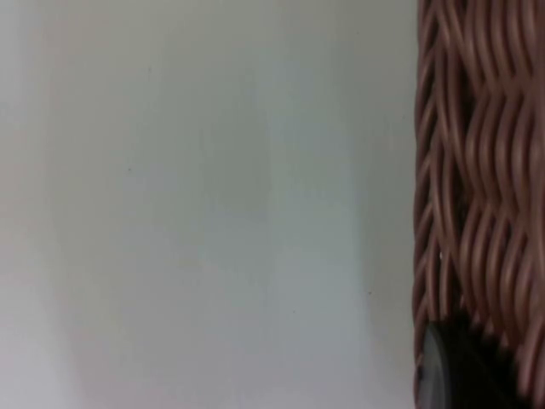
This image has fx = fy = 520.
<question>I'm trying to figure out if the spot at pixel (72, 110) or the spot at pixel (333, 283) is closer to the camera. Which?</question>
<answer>spot at pixel (72, 110)</answer>
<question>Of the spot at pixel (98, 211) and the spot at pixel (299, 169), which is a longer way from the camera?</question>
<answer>spot at pixel (299, 169)</answer>
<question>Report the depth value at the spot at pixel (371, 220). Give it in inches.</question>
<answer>10</answer>
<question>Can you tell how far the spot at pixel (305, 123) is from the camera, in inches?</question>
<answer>10</answer>
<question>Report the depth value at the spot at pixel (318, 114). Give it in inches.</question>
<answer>10</answer>
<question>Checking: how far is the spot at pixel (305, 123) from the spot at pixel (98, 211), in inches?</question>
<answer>4</answer>
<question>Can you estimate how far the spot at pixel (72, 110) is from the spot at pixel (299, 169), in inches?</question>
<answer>4</answer>
